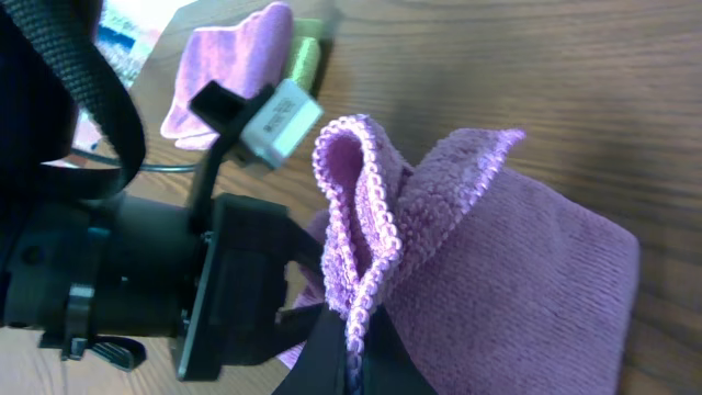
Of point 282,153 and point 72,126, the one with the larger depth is point 282,153.
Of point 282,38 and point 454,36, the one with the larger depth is point 282,38.
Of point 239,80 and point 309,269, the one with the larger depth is point 239,80.
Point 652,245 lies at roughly 148 millimetres from the camera.
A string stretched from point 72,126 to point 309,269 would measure 113 millimetres.
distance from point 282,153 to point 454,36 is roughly 173 millimetres
